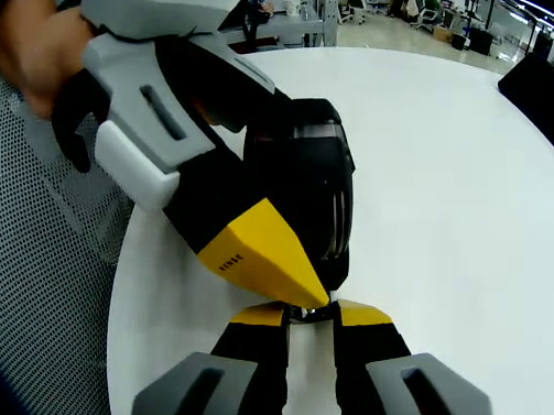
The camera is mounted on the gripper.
Give an estimate of the distance between the surface at (x=432, y=277) and the tape measure at (x=300, y=176). I need it in cm. About 11.4 centimeters.
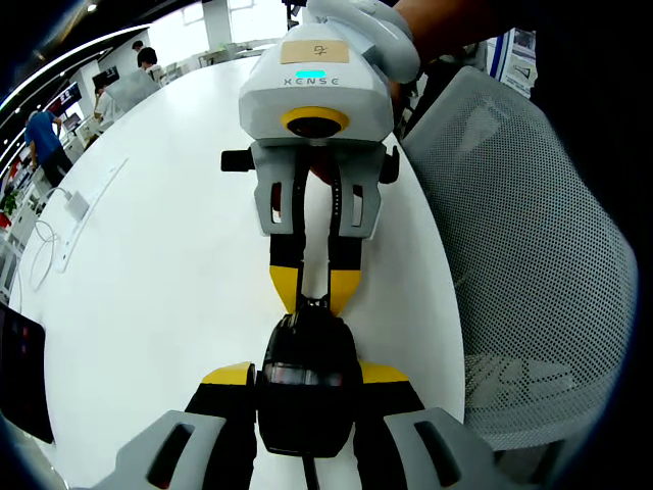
Give an estimate of the distance between the surface at (x=401, y=378) and the surface at (x=205, y=295). I need it in cm. About 17.4 centimeters.
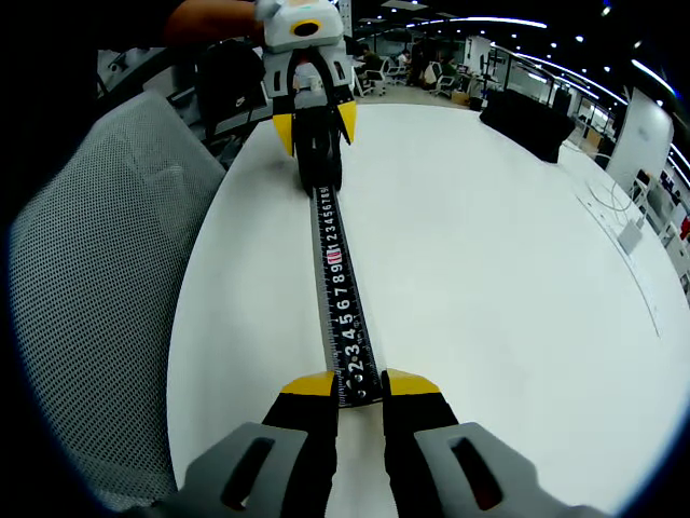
Give an estimate of the distance between the surface at (x=394, y=226) and the case at (x=321, y=161). I need it in cm. About 9.3 centimeters.
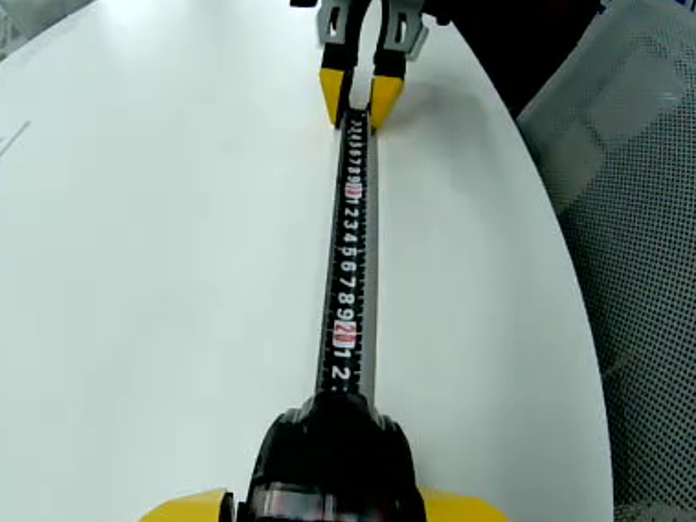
Give an estimate of the distance between the surface at (x=349, y=342) and the surface at (x=85, y=489). I need it in cm. About 15.7 centimeters.
